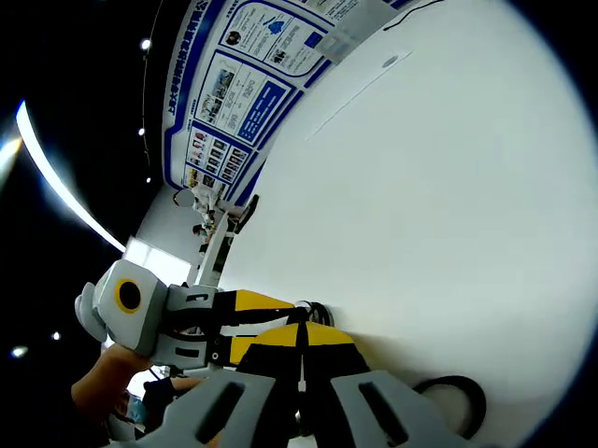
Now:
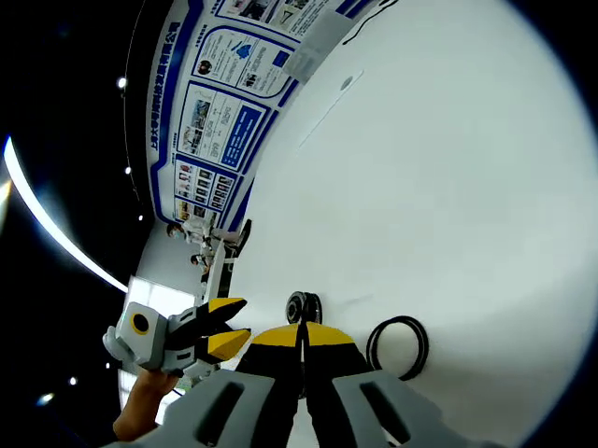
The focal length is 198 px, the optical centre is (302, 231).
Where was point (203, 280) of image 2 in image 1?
[201, 250]
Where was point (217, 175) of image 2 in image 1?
[231, 146]
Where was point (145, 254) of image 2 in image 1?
[148, 217]
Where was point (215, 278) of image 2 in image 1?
[213, 250]
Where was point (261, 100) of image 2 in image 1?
[287, 78]
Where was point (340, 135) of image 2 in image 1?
[379, 114]
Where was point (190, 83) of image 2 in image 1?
[216, 52]
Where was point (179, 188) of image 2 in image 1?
[191, 155]
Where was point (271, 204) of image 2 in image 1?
[282, 182]
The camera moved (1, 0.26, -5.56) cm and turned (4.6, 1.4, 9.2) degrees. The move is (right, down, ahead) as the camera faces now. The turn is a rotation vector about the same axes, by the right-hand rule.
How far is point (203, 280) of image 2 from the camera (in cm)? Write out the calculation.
Match in image 1: (201, 250)
Lens distortion: too large to triangulate
Depth by eye ≈ 287.1 cm
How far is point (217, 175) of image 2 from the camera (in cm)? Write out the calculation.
Match in image 1: (231, 146)
Lens distortion: too large to triangulate
Depth by eye ≈ 273.4 cm
